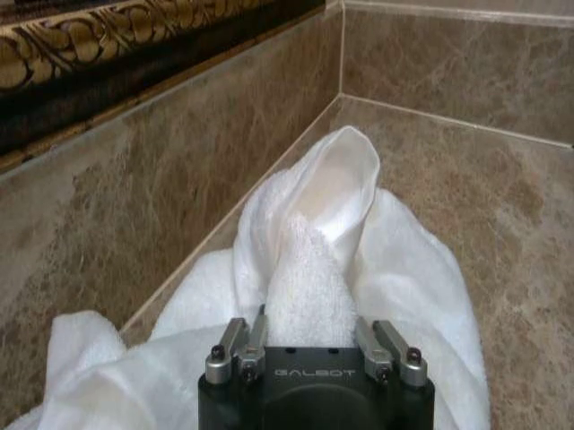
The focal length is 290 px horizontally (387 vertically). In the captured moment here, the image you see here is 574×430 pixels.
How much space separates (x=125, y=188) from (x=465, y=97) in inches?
17.88

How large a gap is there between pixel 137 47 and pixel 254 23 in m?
0.14

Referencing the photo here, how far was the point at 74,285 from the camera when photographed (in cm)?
19.9

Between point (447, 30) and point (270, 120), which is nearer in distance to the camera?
point (270, 120)

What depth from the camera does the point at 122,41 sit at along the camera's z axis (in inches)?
7.26

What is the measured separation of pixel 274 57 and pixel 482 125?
32.2cm

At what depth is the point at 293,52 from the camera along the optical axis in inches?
14.50

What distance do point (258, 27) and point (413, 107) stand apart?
289 mm

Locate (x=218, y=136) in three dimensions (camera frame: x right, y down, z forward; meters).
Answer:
(-0.072, -0.060, 0.287)

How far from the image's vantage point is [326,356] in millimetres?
139

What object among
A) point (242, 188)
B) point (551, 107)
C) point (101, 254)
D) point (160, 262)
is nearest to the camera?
point (101, 254)

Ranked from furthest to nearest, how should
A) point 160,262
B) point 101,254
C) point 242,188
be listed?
1. point 242,188
2. point 160,262
3. point 101,254

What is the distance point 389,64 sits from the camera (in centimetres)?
46.7

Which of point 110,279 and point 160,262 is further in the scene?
point 160,262

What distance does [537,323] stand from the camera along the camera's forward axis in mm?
234

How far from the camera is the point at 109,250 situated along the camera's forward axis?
21.6 cm

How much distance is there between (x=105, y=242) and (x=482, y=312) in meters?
0.30

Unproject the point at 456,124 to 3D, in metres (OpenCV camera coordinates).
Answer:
(0.251, -0.107, 0.448)

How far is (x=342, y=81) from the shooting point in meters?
0.51

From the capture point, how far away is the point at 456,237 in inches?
11.64

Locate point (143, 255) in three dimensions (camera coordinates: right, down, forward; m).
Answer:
(-0.123, 0.023, 0.242)

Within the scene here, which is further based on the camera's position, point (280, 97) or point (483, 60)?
point (483, 60)

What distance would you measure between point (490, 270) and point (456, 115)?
0.814ft
